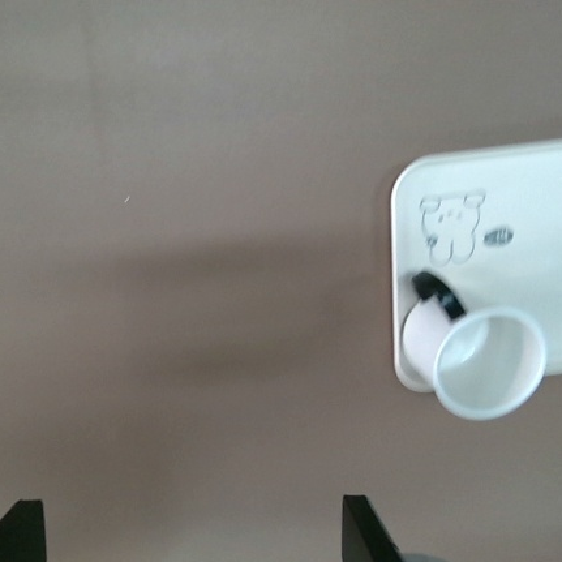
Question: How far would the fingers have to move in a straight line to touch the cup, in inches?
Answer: approximately 16.2 in

